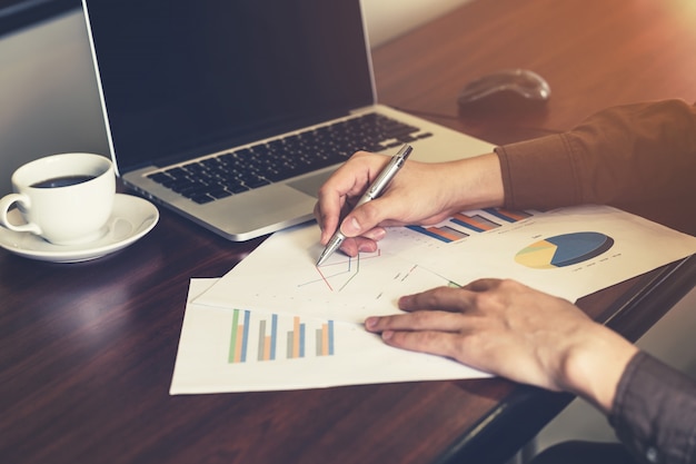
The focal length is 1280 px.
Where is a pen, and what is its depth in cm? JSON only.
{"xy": [369, 196], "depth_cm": 101.2}
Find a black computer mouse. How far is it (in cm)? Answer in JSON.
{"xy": [505, 92], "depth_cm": 126.3}
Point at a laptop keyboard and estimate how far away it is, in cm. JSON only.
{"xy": [284, 158], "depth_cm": 114.5}
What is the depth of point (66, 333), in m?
0.92
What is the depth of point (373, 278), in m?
0.96
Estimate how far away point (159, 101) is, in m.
1.13
